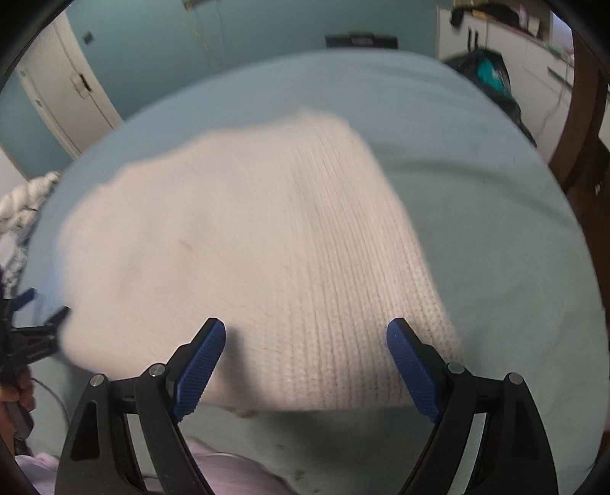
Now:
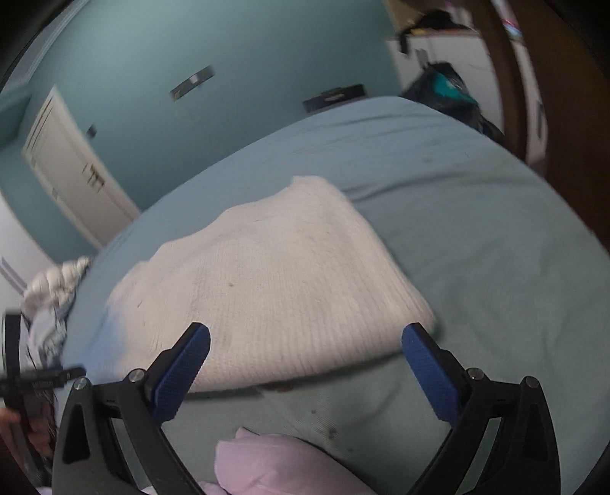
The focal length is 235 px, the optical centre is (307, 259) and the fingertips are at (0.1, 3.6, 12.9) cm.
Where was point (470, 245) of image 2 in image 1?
[502, 277]
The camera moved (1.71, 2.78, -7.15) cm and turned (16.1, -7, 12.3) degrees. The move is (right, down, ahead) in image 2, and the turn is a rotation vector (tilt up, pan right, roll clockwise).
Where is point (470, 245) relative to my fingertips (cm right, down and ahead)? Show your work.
In image 1: (502, 277)
Lens distortion: too large to triangulate
Depth ≈ 17.6 cm
Right of the camera ≈ 14.8 cm
Down from the camera ≈ -1.3 cm
Offset = (right, down, depth) - fingertips = (14.8, -1.3, 17.6) - (0.1, 3.6, 12.9) = (14.7, -4.9, 4.7) cm
Between the fingers? no
